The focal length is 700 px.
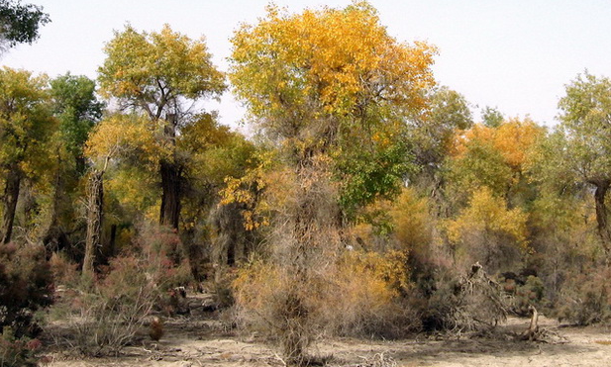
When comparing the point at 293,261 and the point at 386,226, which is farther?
the point at 386,226

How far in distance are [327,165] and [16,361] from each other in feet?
24.7

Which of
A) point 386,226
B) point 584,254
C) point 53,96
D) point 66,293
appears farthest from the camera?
point 53,96

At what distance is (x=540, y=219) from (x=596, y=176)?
975cm

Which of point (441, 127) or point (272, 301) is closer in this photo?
point (272, 301)

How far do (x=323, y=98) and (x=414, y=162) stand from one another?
20.7m

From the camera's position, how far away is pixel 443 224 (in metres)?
30.8

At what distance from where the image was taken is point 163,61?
25008mm

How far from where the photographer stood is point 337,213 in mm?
14054

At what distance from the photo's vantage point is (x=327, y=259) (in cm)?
1261

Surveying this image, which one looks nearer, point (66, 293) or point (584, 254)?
point (66, 293)

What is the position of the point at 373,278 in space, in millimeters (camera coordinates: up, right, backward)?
(-2204, 1594, -16340)

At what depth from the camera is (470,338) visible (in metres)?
18.5

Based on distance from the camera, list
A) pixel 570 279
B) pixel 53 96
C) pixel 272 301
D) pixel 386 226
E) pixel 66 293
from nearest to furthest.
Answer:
pixel 272 301 < pixel 66 293 < pixel 386 226 < pixel 570 279 < pixel 53 96

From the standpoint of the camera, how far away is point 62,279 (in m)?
17.6

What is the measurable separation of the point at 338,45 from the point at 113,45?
1335cm

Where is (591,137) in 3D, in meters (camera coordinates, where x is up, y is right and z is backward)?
(1.64, 10.13, -24.20)

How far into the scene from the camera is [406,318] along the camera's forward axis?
60.6 ft

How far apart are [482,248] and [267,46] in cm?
1955

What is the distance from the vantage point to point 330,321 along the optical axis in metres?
13.1

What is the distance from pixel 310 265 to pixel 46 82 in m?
22.2

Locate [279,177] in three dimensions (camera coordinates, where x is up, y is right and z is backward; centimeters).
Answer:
(12, -48, -1333)

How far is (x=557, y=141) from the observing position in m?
25.0
